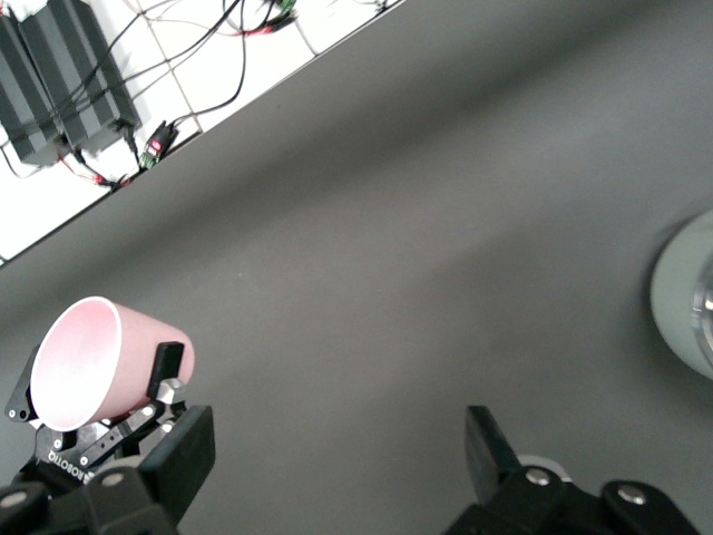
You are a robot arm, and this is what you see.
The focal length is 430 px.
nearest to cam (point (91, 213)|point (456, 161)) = Point (456, 161)
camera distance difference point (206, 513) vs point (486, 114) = 19.1 cm
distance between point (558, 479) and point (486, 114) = 60.9 cm
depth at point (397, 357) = 69.7 cm
